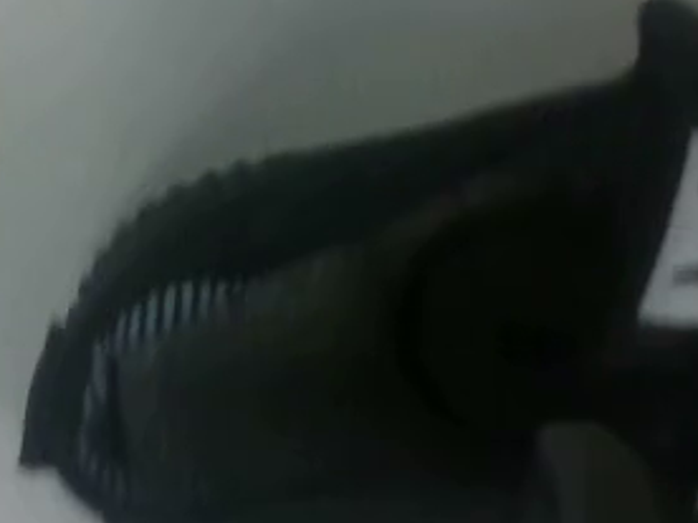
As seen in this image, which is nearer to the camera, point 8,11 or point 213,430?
point 213,430

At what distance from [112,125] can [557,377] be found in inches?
4.49

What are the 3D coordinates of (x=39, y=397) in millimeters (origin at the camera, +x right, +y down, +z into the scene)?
(-65, 29, 318)

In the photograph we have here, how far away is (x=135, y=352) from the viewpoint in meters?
0.30

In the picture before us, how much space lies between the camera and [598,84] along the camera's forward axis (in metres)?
0.33

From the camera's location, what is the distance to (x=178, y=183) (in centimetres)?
33.3

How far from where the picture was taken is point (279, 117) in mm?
334

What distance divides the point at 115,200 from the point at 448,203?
0.263 ft

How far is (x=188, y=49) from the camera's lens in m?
0.34

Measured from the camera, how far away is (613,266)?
29.2cm

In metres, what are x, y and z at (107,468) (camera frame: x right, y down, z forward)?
(-0.047, 0.041, 0.296)

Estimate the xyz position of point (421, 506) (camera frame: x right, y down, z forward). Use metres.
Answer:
(0.013, 0.046, 0.291)

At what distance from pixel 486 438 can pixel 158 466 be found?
0.06 meters

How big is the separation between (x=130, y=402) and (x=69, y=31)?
3.72 inches

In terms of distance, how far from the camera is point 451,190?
297 mm

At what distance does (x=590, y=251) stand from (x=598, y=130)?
23 mm

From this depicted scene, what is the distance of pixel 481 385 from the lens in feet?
0.96

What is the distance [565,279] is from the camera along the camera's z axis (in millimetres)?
294

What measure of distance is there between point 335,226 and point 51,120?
0.08 metres
